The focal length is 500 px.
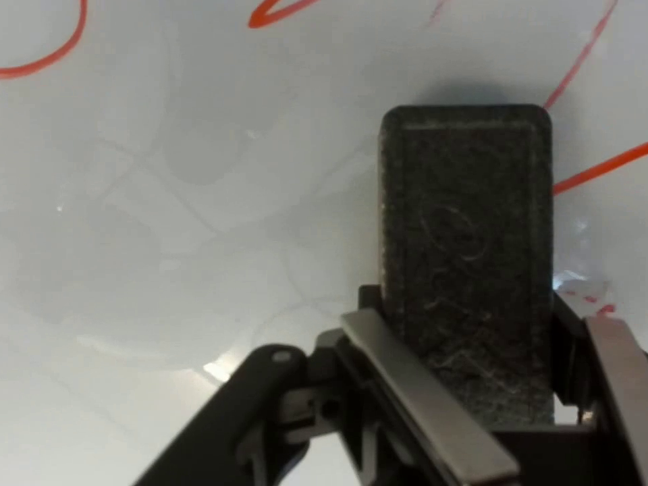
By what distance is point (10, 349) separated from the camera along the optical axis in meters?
0.225

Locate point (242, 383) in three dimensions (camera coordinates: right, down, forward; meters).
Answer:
(-0.017, 0.029, 0.106)

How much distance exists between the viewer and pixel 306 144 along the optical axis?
0.600ft

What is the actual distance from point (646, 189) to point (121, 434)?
0.747 feet

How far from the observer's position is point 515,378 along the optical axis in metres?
0.135

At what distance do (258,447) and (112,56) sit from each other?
0.539 feet

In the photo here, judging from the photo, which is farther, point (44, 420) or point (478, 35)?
point (44, 420)

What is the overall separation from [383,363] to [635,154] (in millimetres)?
118

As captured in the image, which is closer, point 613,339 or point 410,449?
point 410,449

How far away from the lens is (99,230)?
0.206m

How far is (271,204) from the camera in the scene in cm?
19.0

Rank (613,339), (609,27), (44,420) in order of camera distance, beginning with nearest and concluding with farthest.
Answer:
(613,339) < (609,27) < (44,420)

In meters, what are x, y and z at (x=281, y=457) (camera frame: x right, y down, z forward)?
(-0.010, 0.049, 0.114)

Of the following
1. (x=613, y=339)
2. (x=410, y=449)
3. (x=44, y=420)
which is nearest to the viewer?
(x=410, y=449)

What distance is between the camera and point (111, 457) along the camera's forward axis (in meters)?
0.223

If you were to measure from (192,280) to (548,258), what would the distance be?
13.3 cm

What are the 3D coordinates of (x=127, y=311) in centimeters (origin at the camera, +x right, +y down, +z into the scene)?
(-8.0, 2.8, 21.0)

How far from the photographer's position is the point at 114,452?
0.223 m

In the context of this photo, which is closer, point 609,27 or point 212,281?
point 609,27

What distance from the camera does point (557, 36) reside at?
0.158 metres

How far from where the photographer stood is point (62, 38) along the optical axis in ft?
0.655

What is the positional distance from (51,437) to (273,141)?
0.163 metres
